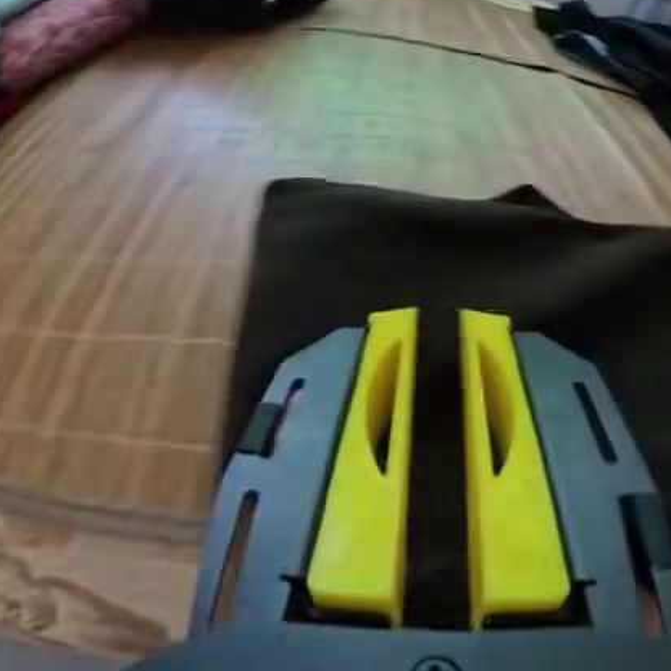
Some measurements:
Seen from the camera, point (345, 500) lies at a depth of 76 millimetres.
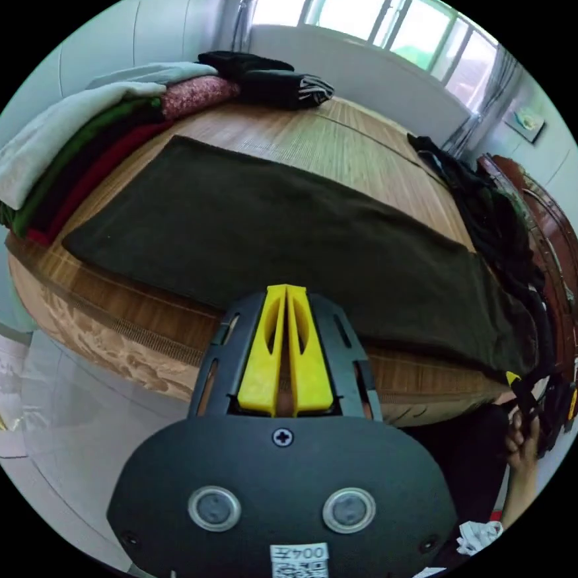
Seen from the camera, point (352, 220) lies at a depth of 263 millimetres.
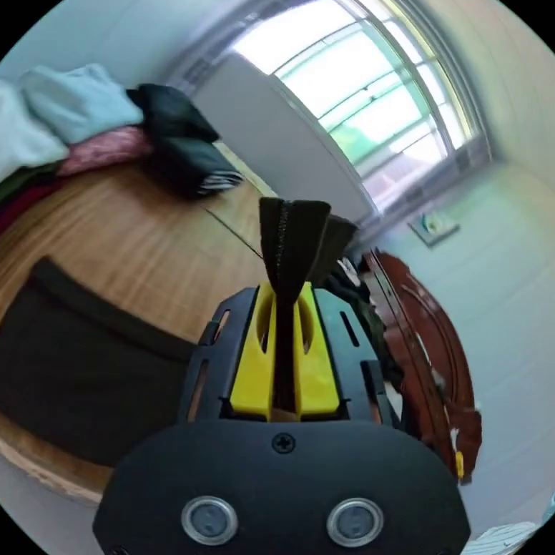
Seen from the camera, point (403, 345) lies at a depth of 1442 millimetres.
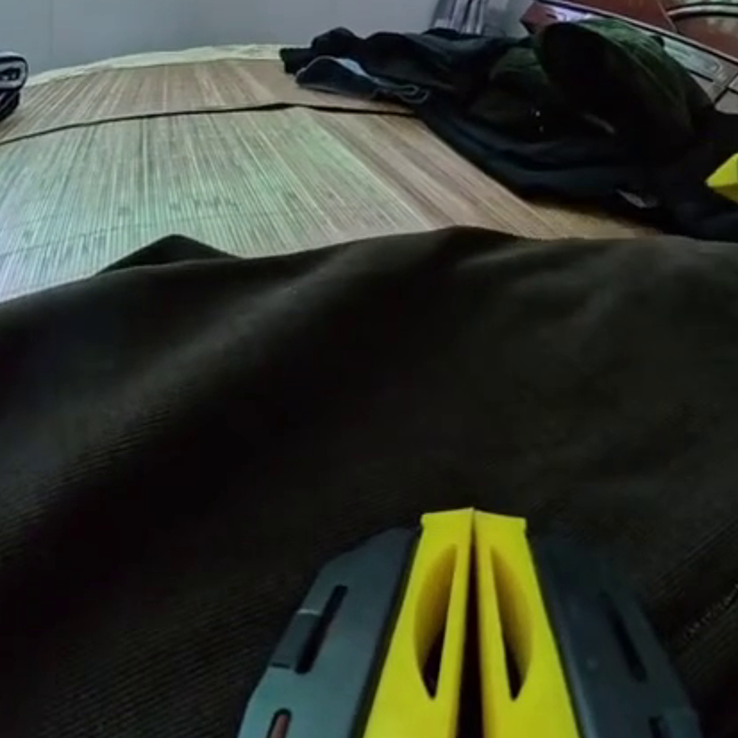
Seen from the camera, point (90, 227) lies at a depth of 382 millimetres.
